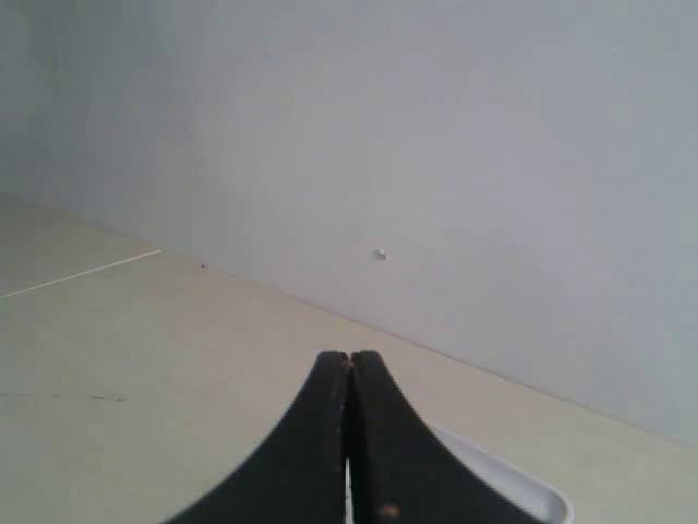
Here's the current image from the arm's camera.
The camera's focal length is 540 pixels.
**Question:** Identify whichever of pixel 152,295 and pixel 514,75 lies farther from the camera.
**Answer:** Seen from the camera, of pixel 152,295 and pixel 514,75 the further one is pixel 152,295.

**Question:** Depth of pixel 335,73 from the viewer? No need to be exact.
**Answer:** Judging by eye, pixel 335,73 is 71 centimeters from the camera.

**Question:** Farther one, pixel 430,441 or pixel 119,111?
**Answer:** Of pixel 430,441 and pixel 119,111, the more remote from the camera is pixel 119,111.

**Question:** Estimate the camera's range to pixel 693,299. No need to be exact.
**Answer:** From where the picture was taken, pixel 693,299 is about 55 centimeters away.

